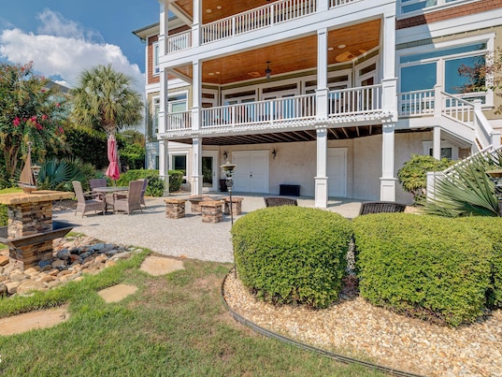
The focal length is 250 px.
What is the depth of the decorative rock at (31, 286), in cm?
325.6
